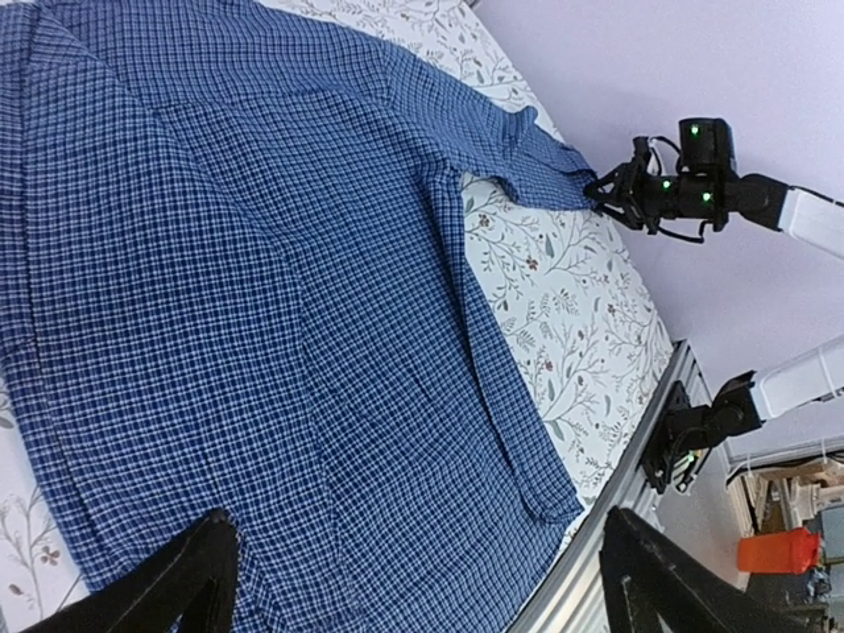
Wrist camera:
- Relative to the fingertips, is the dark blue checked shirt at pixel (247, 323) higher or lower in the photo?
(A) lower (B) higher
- (B) higher
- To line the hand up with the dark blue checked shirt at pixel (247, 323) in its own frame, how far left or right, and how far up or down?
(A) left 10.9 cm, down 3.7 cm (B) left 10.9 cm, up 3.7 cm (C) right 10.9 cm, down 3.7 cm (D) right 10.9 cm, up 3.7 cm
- (A) left 10.9 cm, down 3.7 cm
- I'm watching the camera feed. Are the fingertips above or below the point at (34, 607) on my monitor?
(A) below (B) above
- (B) above
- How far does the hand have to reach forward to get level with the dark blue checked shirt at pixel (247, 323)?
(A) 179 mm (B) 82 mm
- (A) 179 mm
